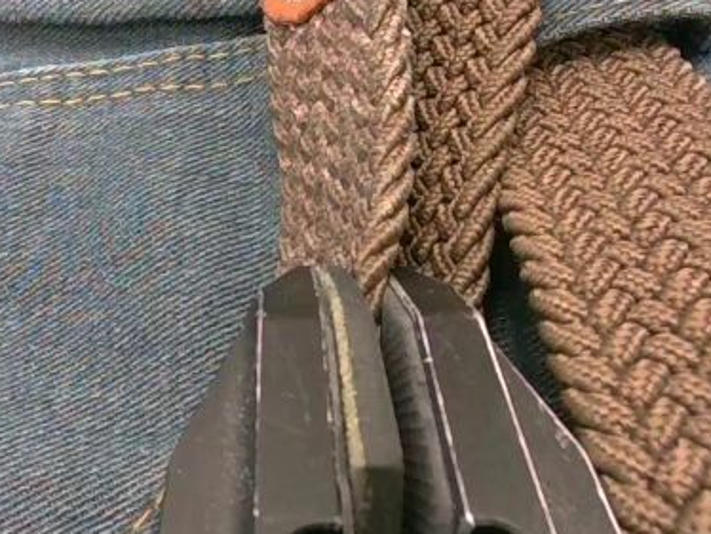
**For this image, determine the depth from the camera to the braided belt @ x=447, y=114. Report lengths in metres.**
Around 0.095 m.

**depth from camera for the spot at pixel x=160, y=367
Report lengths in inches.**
About 3.9 in.

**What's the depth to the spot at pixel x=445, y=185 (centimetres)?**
Estimated at 9.2 cm.

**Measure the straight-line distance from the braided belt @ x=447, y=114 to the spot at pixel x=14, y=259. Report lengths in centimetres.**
~6.7 cm

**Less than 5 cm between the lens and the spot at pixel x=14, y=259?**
no

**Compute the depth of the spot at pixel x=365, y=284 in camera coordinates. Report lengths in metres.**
I'd say 0.082 m.

